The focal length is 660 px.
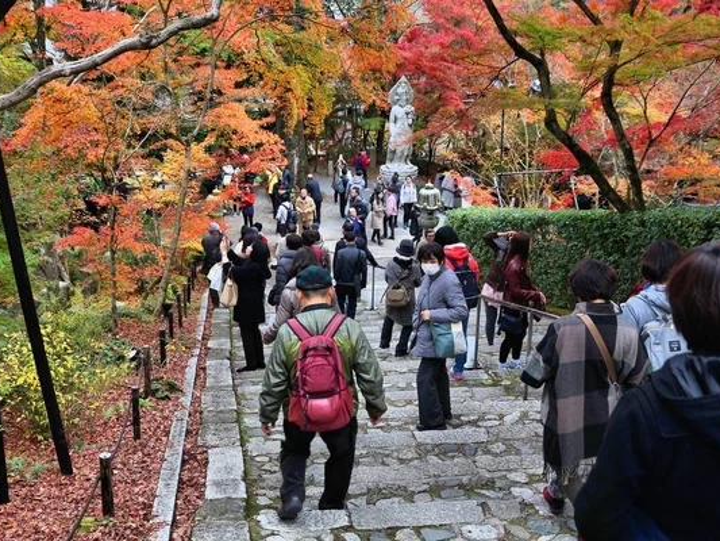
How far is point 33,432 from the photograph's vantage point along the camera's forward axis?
19.2ft

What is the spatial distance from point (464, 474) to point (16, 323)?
626 cm

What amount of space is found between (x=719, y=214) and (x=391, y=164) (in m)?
18.6

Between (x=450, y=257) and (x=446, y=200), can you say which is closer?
(x=450, y=257)

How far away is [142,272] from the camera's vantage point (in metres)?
12.3

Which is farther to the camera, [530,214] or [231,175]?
[231,175]

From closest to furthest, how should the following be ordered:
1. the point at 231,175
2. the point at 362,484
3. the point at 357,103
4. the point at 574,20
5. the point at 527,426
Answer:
the point at 362,484 < the point at 527,426 < the point at 574,20 < the point at 231,175 < the point at 357,103

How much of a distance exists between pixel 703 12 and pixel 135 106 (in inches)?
339

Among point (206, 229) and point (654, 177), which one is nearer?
point (206, 229)

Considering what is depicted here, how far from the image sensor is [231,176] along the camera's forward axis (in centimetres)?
2014

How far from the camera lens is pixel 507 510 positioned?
4578 mm

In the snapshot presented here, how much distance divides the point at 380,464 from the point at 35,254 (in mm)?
6702

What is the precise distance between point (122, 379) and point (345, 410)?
4442mm

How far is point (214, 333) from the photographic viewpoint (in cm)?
1087

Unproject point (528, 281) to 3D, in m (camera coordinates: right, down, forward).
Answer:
(1.87, 0.13, 7.43)

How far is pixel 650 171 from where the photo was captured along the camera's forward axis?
1806 cm

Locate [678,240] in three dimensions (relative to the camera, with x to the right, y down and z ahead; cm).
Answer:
(432, -41, 912)

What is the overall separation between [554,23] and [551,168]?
5867mm

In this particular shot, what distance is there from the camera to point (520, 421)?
20.9 ft

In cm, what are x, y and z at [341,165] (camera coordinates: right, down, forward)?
(-72, -394, 2499)

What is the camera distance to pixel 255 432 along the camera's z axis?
20.7 ft

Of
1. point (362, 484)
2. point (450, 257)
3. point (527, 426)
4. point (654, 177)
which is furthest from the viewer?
point (654, 177)

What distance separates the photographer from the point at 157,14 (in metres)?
12.0
